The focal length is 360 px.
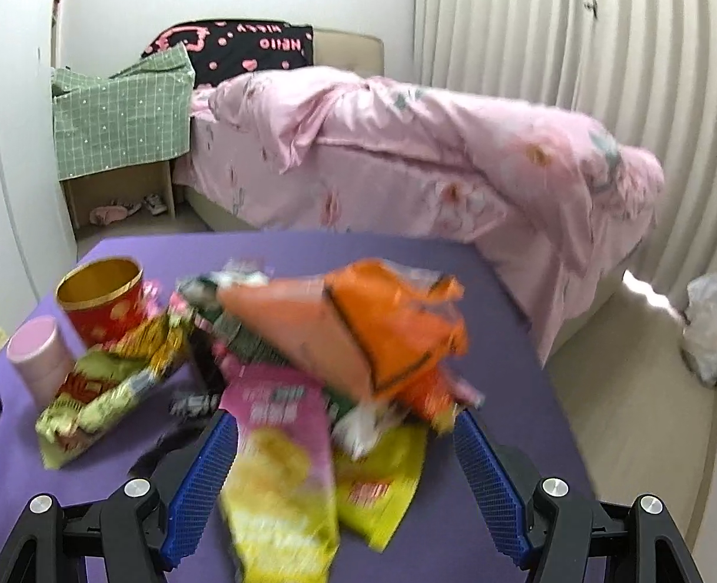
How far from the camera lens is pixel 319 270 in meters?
0.390

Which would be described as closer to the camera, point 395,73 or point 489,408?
point 489,408

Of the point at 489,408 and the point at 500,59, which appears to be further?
the point at 500,59

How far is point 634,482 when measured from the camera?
0.701 meters

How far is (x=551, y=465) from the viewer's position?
202 millimetres

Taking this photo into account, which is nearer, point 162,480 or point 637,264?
point 162,480

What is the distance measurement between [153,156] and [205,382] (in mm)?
1673

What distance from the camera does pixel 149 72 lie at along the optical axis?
1364 millimetres

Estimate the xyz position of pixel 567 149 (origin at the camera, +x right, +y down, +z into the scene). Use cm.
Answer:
(24.6, -17.2, 35.6)

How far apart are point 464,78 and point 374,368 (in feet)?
8.796

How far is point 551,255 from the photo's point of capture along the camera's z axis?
19.55 inches

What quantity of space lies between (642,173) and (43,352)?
1.173m

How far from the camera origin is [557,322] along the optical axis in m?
0.545

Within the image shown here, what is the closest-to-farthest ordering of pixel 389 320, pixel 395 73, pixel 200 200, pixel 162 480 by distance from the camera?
pixel 162 480 < pixel 389 320 < pixel 200 200 < pixel 395 73

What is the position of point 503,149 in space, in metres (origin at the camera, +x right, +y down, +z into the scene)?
(0.181, -0.180, 0.408)

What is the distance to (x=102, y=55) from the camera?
1.316 metres

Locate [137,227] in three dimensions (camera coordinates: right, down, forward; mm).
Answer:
(-1167, -365, 1666)

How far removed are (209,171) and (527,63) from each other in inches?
77.94

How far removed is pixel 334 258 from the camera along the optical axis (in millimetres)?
413

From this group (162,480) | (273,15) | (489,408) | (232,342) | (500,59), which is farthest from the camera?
(500,59)

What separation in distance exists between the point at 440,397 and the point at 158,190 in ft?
7.030

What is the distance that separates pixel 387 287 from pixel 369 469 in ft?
0.342

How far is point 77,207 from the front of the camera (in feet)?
5.308
